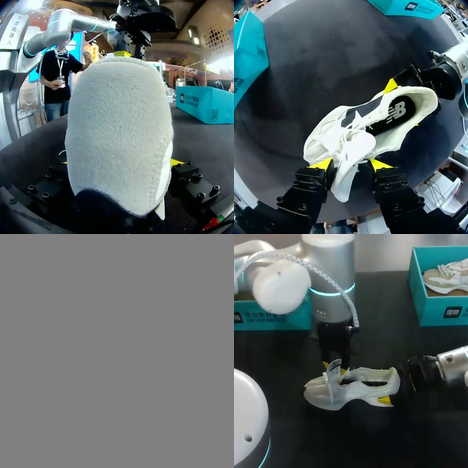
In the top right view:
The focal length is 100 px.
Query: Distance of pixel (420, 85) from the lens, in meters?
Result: 0.188 m
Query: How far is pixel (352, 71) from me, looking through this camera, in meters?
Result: 0.229 m
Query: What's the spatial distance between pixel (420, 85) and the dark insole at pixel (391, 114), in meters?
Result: 0.101 m
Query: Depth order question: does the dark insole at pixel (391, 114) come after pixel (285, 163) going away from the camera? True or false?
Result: false
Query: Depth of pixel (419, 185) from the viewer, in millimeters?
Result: 290 mm
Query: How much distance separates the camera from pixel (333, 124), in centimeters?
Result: 18.4 cm
